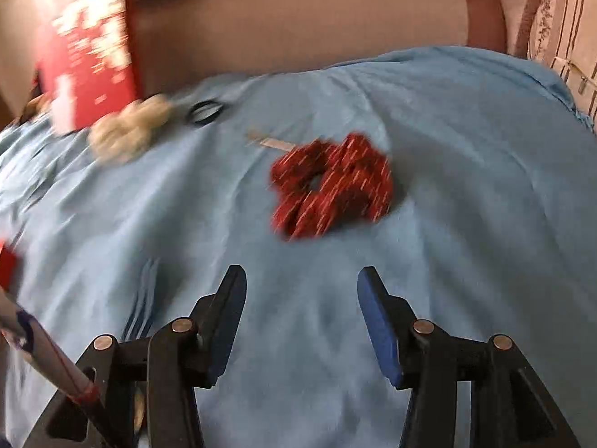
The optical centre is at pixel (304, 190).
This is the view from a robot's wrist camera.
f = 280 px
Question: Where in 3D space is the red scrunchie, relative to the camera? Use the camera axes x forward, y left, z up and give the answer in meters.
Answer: [0.188, -0.038, 0.009]

